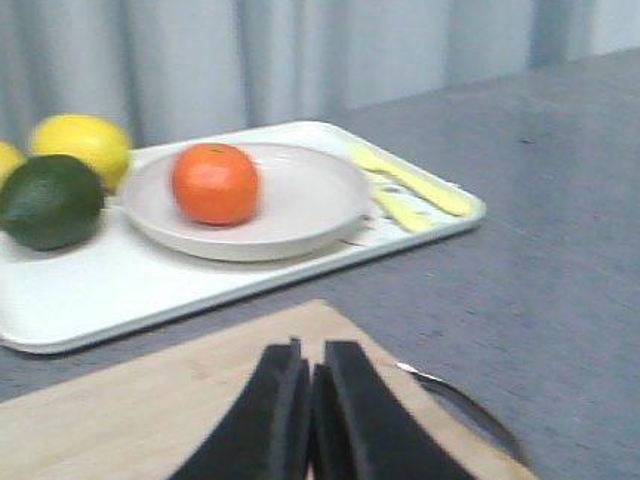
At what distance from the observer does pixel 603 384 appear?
41.3cm

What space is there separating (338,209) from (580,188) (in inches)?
8.99

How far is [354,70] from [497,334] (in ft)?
1.644

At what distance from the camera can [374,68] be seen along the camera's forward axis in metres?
0.895

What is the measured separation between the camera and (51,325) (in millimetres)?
447

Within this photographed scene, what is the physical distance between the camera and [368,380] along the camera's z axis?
108mm

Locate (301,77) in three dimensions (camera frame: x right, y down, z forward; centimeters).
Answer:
(-2.1, -18.3, 81.6)

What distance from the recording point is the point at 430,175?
643mm

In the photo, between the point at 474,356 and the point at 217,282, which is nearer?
the point at 474,356

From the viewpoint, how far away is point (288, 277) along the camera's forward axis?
0.494 metres

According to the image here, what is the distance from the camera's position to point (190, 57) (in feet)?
2.393

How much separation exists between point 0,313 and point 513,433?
1.013ft

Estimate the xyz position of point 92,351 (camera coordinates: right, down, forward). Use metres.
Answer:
(-0.134, 0.066, 0.428)

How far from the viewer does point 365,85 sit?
35.27 inches

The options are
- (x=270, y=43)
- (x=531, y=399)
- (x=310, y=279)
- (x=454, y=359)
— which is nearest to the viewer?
(x=531, y=399)

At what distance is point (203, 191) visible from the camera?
529 mm

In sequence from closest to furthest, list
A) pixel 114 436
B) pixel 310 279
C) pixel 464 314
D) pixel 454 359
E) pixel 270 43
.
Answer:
pixel 114 436 < pixel 454 359 < pixel 464 314 < pixel 310 279 < pixel 270 43

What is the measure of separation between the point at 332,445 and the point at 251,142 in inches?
22.88

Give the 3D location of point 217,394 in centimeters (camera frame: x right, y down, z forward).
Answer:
(-5.3, 7.9, 37.5)

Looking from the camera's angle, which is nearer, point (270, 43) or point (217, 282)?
point (217, 282)

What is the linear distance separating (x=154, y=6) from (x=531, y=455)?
0.540 m

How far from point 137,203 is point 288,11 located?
0.313 metres

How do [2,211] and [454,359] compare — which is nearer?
[454,359]
